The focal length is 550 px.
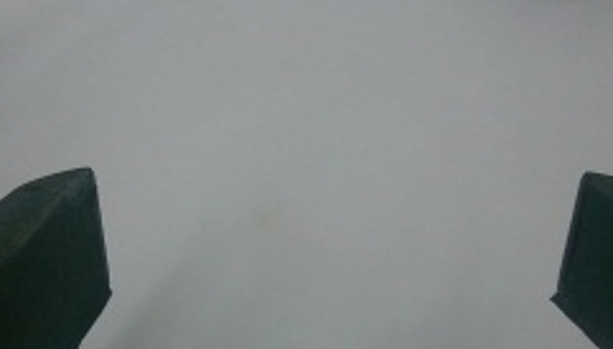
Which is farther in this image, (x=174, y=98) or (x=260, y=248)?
(x=174, y=98)

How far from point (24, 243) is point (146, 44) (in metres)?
0.220

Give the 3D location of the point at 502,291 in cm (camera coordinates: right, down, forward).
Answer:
(6.0, 3.6, 16.6)

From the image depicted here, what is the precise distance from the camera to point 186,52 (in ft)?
0.882

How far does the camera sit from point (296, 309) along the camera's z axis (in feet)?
0.547

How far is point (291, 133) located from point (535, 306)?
110 mm

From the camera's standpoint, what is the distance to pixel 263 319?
16.5cm

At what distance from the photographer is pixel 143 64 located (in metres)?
0.264

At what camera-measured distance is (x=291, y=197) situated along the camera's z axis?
19.9 centimetres

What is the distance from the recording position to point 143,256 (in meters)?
0.185

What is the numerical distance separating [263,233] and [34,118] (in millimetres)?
126

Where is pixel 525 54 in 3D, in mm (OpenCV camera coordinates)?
(95, -52, 247)

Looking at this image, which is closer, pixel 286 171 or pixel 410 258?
pixel 410 258

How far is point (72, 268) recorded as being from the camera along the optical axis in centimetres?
8.4

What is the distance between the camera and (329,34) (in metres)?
0.269

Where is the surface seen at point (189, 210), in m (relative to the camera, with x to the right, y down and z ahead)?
(-0.042, 0.013, 0.198)

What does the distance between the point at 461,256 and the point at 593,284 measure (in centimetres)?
8.7

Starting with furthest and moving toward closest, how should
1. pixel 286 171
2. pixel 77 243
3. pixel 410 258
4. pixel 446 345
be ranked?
pixel 286 171
pixel 410 258
pixel 446 345
pixel 77 243

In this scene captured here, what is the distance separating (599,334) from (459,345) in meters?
0.071

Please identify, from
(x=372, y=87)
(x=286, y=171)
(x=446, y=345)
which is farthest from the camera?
(x=372, y=87)

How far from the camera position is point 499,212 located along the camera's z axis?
18.7 cm

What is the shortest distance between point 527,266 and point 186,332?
0.108 m

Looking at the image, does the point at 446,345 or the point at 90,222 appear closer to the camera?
the point at 90,222
